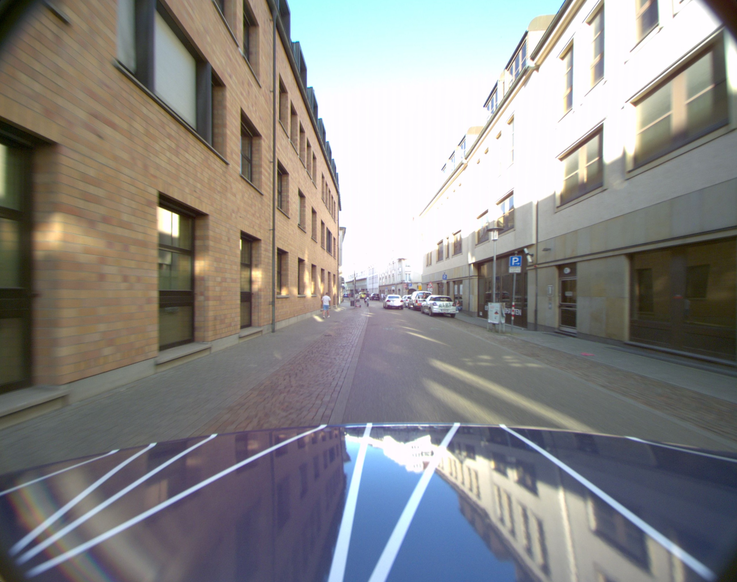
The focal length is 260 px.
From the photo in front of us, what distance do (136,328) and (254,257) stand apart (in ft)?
16.9

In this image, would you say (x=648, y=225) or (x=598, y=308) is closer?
(x=648, y=225)

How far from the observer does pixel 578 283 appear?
922 centimetres

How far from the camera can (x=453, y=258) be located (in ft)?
78.0

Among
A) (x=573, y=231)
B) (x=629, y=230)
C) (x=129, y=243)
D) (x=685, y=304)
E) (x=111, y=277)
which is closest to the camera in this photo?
(x=111, y=277)

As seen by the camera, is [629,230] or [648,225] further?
[629,230]

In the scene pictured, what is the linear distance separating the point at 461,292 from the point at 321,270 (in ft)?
39.3

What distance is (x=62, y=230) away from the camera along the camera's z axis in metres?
3.42

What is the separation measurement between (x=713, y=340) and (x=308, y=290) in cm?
1521

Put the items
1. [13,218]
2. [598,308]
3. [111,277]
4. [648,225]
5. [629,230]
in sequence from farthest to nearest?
[598,308] → [629,230] → [648,225] → [111,277] → [13,218]

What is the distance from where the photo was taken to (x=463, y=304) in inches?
844

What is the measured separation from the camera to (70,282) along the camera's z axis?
3.51 m

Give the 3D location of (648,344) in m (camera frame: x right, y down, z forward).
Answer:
(7.41, 1.34, 6.89)

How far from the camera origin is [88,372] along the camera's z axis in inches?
147

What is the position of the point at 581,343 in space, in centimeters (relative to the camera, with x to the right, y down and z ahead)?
(740, 174, 905)

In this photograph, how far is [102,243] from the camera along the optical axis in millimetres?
3915

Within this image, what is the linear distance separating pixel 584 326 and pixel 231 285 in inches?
456

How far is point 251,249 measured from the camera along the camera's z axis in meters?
9.26

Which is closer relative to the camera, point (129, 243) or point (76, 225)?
point (76, 225)

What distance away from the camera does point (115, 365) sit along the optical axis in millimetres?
4120

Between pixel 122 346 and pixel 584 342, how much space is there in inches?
491

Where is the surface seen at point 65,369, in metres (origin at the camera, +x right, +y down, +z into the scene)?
(-4.06, 1.00, 3.45)

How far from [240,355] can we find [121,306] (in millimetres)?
3198
